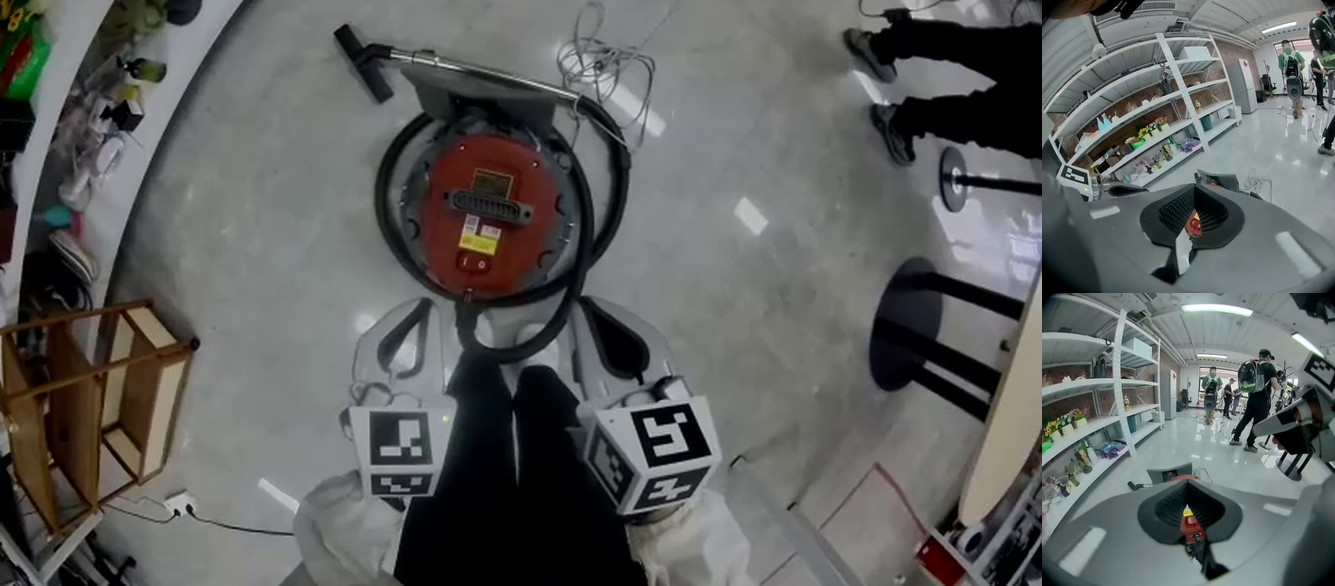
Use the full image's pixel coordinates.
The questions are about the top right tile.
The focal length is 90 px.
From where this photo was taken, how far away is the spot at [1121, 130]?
About 52.8 in
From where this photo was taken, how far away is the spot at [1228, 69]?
About 66.8 in
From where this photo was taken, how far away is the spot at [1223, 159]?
About 43.7 in
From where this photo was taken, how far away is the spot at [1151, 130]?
About 46.8 in
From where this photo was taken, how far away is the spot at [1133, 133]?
About 56.9 in
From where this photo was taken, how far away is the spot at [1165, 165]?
About 48.9 in
